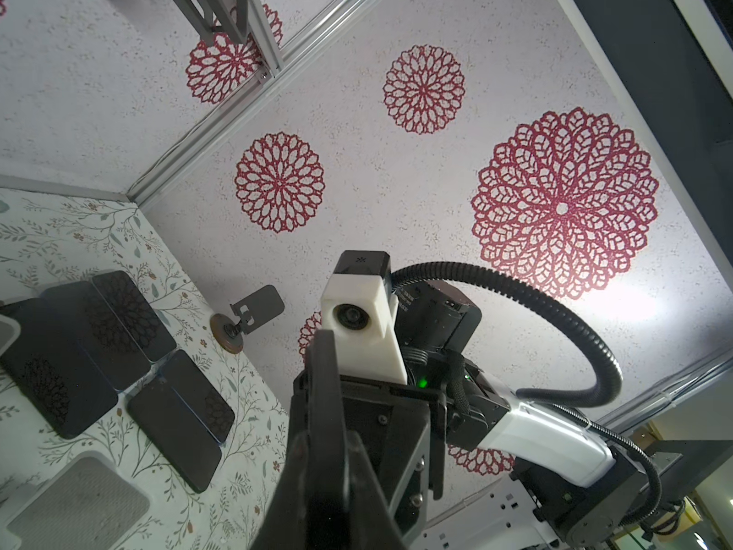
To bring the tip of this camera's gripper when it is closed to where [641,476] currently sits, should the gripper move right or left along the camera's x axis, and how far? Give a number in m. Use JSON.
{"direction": "right", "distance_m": 0.301}

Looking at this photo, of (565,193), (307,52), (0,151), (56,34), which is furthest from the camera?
(565,193)

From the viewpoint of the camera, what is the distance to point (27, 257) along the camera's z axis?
0.332m

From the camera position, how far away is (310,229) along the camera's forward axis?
70.5 cm

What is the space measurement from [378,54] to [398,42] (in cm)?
4.8

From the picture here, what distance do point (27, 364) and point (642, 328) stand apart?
3.567ft

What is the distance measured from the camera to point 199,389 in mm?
465

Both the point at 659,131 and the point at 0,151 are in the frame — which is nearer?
the point at 0,151

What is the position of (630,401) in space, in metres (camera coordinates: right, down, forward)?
(0.609, 0.277, 0.807)

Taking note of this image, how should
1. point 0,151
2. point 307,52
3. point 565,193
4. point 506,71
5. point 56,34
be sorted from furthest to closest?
point 565,193
point 506,71
point 307,52
point 0,151
point 56,34

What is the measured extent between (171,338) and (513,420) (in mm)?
490

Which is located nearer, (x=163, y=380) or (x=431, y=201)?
(x=163, y=380)

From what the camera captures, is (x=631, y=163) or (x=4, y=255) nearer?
(x=4, y=255)

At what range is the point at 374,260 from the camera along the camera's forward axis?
173mm

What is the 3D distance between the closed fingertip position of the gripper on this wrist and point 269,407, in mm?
609

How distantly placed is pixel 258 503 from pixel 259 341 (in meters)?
0.336

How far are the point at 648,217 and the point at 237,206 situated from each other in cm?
90.9

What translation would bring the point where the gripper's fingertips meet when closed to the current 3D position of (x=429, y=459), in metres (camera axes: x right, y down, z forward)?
(0.051, 0.059, 0.109)

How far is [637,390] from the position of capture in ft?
2.637

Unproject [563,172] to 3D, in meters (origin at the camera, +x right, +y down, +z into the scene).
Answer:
(0.420, -0.208, 0.724)

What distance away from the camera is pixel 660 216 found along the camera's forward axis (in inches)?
29.39

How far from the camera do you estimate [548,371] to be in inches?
30.98

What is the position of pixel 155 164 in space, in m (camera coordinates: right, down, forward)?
(-0.465, -0.228, 0.624)

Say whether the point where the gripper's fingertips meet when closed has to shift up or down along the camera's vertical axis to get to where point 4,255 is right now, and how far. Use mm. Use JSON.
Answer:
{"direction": "up", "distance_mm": 72}

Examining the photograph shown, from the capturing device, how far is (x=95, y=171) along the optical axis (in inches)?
20.38

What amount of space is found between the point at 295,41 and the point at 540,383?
0.903 metres

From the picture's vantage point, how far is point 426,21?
2.171ft
